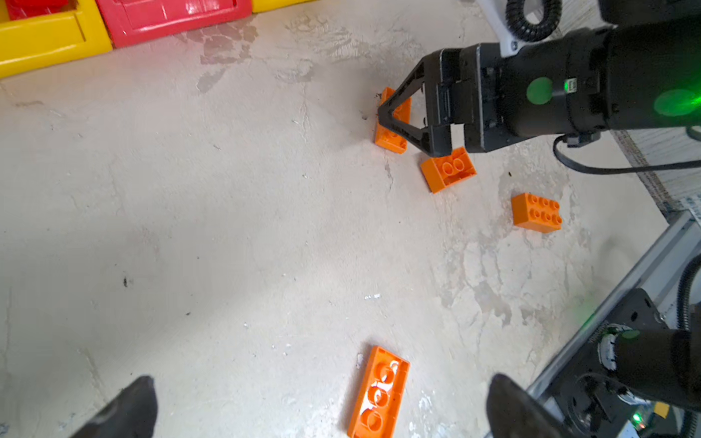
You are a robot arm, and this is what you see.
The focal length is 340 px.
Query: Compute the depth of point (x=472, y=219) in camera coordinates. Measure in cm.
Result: 36.9cm.
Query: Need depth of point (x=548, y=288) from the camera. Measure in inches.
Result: 15.3in.
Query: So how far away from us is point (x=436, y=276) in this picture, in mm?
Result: 332mm.
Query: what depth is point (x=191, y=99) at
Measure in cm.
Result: 27.5cm.
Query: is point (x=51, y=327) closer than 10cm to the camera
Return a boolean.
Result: False
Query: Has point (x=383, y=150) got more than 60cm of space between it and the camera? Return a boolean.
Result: False
